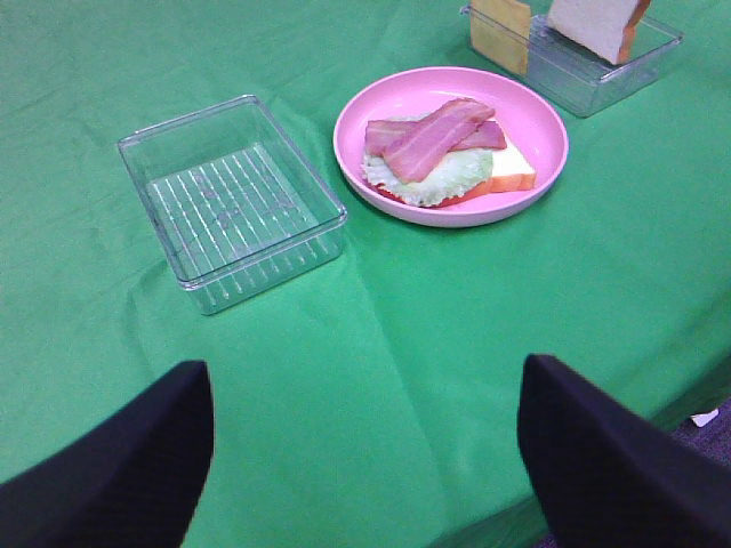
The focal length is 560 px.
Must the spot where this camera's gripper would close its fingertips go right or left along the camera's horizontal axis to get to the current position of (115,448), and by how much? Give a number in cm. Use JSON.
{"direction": "left", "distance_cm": 3.6}

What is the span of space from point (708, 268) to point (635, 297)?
0.227 ft

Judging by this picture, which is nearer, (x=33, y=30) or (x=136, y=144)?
(x=136, y=144)

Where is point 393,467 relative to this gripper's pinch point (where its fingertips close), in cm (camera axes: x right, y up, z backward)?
(1.9, -10.4, -23.0)

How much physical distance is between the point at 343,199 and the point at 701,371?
30.7cm

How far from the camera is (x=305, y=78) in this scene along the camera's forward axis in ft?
2.083

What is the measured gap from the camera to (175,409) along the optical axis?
9.8cm

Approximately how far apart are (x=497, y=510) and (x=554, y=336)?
130mm

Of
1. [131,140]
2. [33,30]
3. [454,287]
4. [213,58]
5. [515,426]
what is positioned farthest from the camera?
[33,30]

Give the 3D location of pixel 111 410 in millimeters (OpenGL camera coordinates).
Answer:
(-169, -108, -382)

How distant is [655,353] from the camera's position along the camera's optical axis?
1.315 ft

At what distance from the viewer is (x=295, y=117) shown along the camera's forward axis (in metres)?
0.586

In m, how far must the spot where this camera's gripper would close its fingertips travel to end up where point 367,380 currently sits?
0.275

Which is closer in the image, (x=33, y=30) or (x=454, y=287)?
(x=454, y=287)

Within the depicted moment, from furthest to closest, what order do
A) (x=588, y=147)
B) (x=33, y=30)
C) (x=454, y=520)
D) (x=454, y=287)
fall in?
(x=33, y=30) > (x=588, y=147) > (x=454, y=287) > (x=454, y=520)

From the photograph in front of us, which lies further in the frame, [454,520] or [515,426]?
[515,426]

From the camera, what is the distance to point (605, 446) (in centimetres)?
8.4

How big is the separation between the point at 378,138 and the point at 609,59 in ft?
0.982

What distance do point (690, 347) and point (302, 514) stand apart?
0.292m

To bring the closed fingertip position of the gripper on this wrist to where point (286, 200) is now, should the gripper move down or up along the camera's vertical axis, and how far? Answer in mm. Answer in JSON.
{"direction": "up", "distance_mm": 76}

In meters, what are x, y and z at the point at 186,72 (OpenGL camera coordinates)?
(-0.202, 0.203, -0.651)

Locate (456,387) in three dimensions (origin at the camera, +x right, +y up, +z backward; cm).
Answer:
(6.3, -9.4, -38.4)

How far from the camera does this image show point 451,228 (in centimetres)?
47.8

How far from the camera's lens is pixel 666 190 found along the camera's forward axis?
0.500 meters

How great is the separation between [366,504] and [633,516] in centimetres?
28.8

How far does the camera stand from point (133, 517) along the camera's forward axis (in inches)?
3.24

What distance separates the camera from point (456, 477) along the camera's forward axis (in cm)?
34.6
